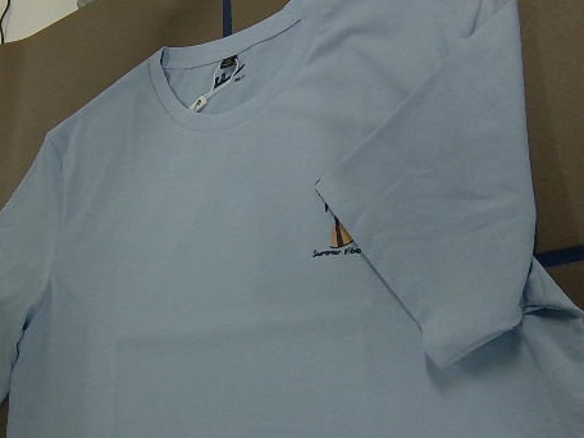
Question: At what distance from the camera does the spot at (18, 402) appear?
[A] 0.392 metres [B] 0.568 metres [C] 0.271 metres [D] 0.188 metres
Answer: B

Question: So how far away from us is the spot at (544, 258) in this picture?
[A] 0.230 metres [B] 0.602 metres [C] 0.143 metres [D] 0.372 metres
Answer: D

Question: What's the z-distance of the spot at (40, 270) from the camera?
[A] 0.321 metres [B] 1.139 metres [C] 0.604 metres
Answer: C

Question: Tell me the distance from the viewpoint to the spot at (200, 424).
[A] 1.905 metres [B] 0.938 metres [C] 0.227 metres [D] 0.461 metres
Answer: D

